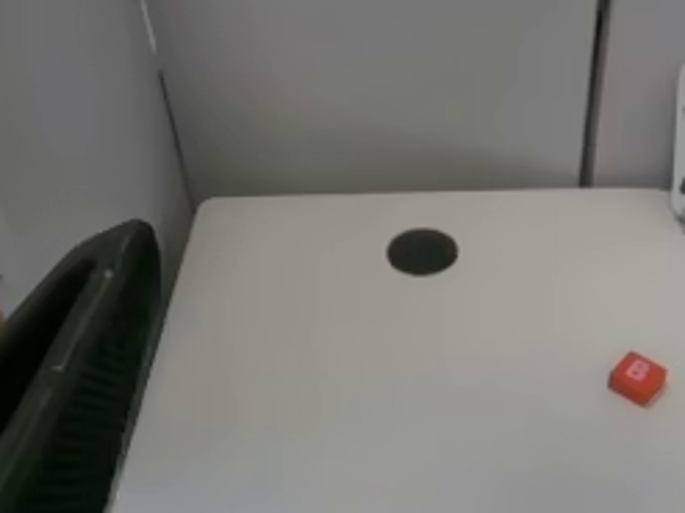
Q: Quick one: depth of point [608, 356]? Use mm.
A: roughly 639 mm
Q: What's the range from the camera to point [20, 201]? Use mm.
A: roughly 497 mm
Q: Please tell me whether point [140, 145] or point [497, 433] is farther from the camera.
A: point [140, 145]
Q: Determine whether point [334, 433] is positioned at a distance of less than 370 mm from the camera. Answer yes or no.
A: no
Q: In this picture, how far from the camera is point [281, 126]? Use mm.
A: roughly 792 mm
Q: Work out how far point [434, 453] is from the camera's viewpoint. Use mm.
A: roughly 591 mm
